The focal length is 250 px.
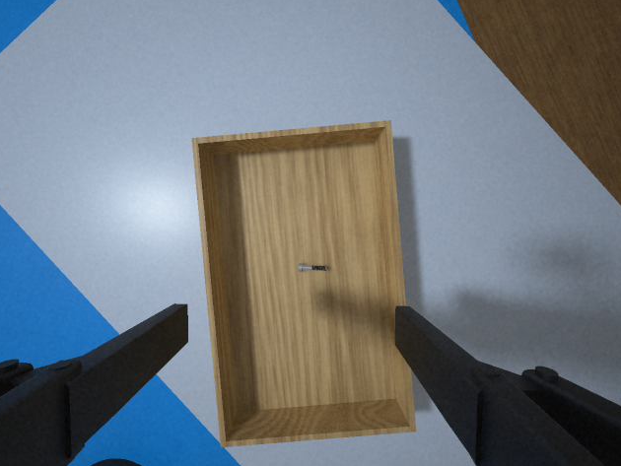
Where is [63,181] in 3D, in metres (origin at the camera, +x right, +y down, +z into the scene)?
(-0.228, -0.047, 0.232)

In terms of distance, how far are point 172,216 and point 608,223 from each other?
399 millimetres

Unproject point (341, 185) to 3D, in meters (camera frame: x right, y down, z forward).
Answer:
(0.028, -0.043, 0.230)

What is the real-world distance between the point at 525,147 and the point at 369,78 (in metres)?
0.156

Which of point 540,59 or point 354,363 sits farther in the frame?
point 540,59

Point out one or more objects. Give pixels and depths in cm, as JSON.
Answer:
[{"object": "tray", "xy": [305, 320], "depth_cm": 23.2}, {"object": "bolt", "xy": [310, 267], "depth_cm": 22.5}]

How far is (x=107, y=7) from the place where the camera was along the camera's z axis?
0.749 ft

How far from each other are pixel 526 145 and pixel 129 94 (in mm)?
366

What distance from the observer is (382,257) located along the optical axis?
0.759 ft

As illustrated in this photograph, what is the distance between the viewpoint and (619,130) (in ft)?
3.799

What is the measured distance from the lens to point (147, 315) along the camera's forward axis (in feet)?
0.771

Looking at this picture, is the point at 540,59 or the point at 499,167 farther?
the point at 540,59

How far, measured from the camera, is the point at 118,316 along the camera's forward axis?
23.5 centimetres

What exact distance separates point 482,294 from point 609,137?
5.217ft

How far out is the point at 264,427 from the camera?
0.700 ft

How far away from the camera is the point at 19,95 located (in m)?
0.230

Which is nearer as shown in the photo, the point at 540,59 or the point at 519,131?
the point at 519,131

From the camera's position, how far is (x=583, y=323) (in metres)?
0.236
